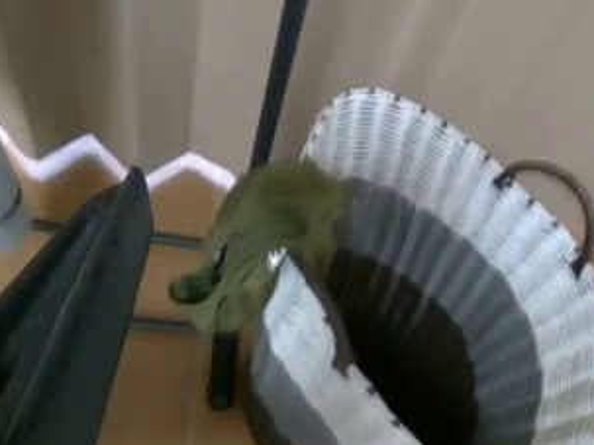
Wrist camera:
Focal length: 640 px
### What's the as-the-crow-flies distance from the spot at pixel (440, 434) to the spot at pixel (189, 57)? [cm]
Around 71.2cm, point to point.

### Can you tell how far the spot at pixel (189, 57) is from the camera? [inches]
I'd estimate 39.4in.

